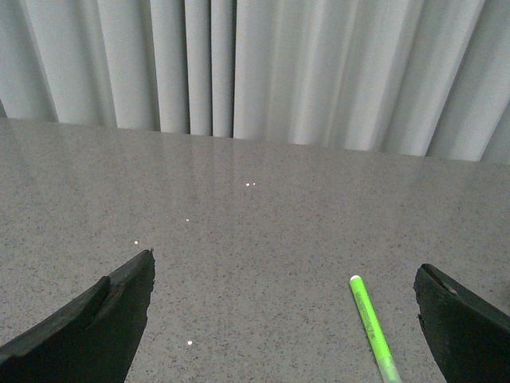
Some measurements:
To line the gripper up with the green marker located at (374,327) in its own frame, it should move 11 centimetres right and 21 centimetres down.
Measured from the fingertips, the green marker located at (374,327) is 27 centimetres away.
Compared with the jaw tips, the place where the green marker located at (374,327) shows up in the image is lower.
